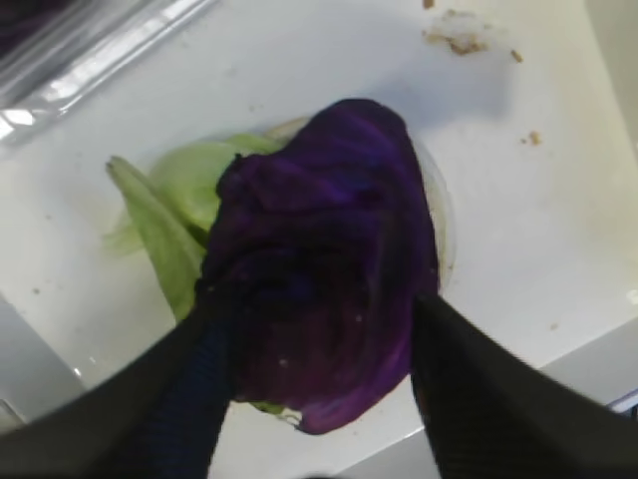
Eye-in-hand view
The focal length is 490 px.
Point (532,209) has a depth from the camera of 191 mm.
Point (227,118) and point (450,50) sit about 80 mm from each other.
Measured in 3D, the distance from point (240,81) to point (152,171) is 44 mm.
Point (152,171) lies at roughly 172 mm from the camera.
